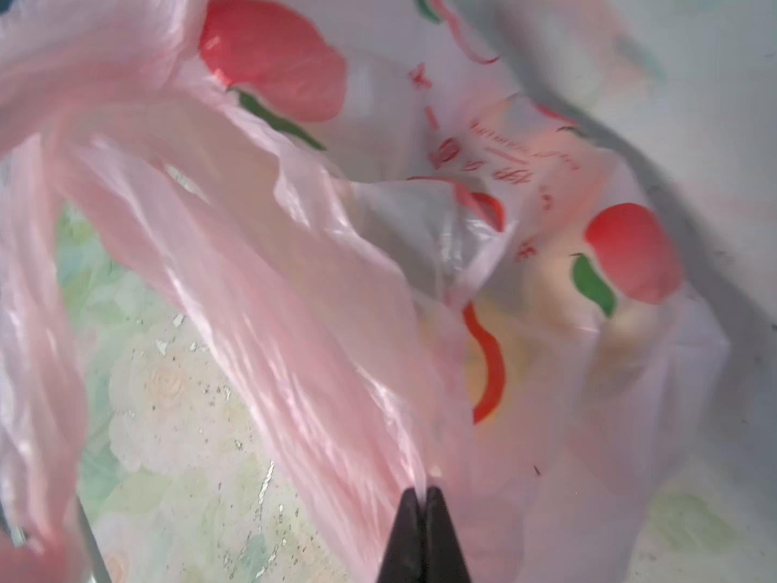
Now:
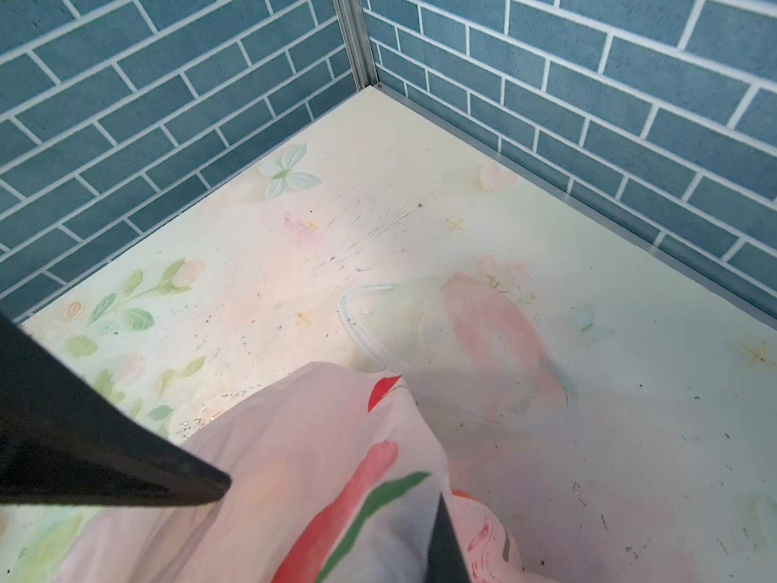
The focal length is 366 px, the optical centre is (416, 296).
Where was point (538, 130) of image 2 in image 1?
out of view
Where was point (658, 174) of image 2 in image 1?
out of view
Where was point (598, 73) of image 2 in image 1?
out of view
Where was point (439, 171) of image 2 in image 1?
out of view
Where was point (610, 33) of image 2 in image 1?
out of view
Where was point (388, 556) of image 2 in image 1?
moved
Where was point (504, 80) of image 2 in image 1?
out of view
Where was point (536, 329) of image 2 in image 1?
[616, 3]
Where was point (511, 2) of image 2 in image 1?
out of view
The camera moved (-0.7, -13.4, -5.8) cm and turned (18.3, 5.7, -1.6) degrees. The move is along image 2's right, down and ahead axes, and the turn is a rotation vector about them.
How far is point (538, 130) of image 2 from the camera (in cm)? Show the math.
Match in image 1: out of view, so can't triangulate
Depth by eye ≈ 46.7 cm
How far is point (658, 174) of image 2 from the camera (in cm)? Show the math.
Match in image 1: out of view, so can't triangulate
Depth by eye ≈ 37.9 cm
